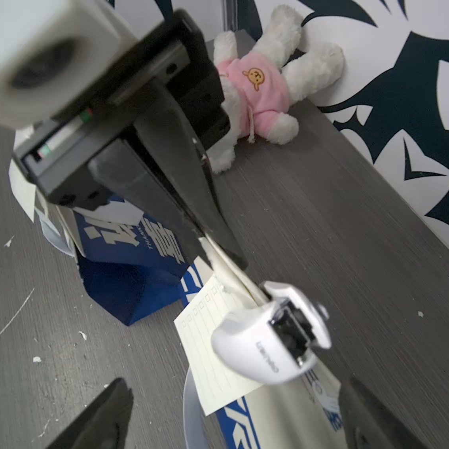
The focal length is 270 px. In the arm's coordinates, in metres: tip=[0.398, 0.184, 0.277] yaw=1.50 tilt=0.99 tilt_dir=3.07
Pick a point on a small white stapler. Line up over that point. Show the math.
Small white stapler: pixel (273, 336)
Where the gripper would land: (244, 395)
Gap right in the image ~ 0.008 m
Gap up in the image ~ 0.014 m
Image right, in the arm's axes = (cos(yaw), sin(yaw)) = (cos(1.50), sin(1.50)) = (0.071, 0.997)
Image up, in the arm's axes = (-sin(yaw), cos(yaw)) = (-0.997, 0.071)
Move = gap right * image right + gap up * image up = 0.008 * (0.071, 0.997) + 0.014 * (-0.997, 0.071) = (-0.013, 0.009) m
New position = tip + move = (0.398, 0.184) + (-0.013, 0.009) = (0.385, 0.193) m
Length of the move = sqrt((-0.013)**2 + 0.009**2) = 0.016 m
Lined up already (within 0.02 m)? 0.016 < 0.02, so yes
